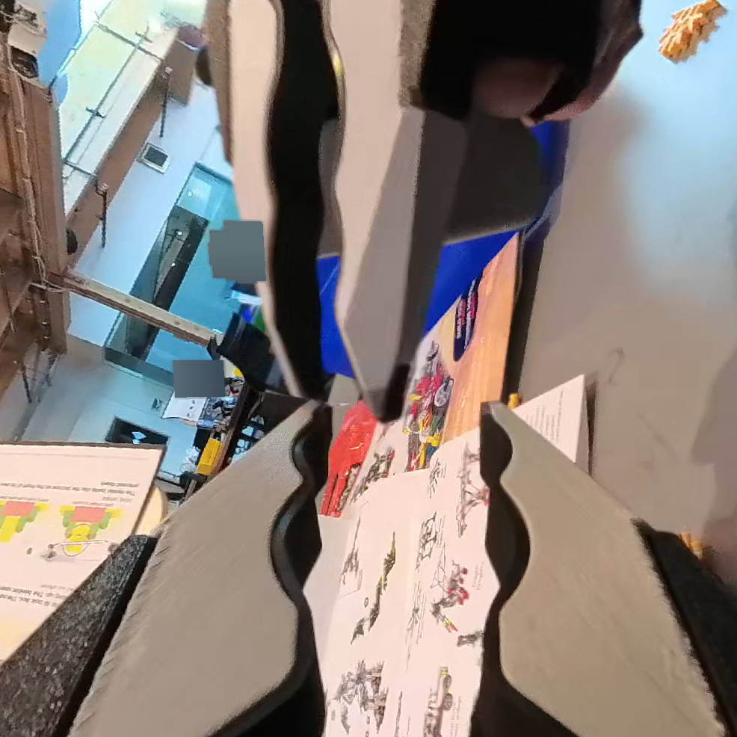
distance to point (42, 453) minus distance to point (689, 92): 273 millimeters
distance to the desk at (699, 299) minus distance to point (658, 711): 180 millimeters
distance to point (60, 574) minus distance to point (330, 680): 102 millimeters
distance to point (573, 510) minus distance to point (573, 655): 27 millimeters
straight-line distance the desk at (699, 299) to point (330, 680): 333 millimeters
